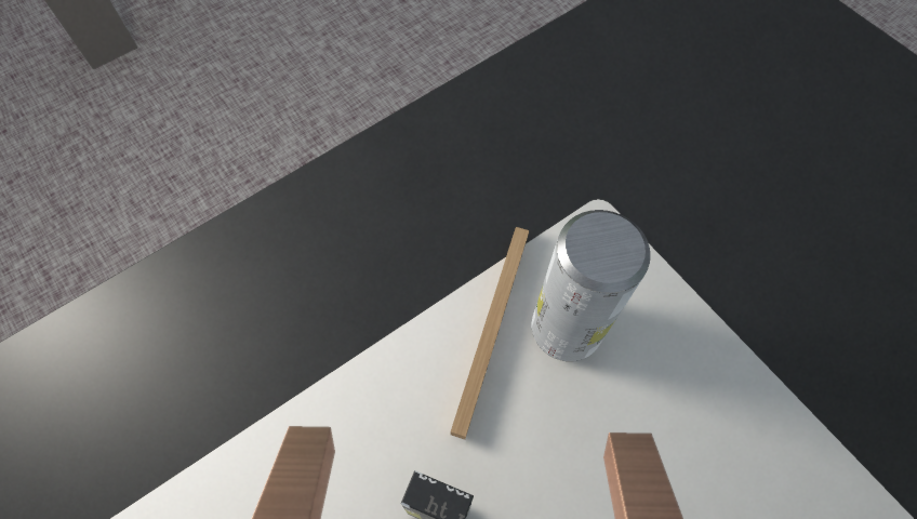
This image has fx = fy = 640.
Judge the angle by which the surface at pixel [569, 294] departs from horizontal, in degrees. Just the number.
90
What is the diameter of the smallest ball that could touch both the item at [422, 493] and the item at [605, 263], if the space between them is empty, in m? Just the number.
0.119
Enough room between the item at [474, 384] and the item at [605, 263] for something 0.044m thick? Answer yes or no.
No
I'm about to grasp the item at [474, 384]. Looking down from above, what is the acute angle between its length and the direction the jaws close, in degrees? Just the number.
74
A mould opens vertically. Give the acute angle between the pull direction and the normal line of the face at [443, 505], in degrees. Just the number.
0
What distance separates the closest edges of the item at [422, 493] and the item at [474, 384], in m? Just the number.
0.039
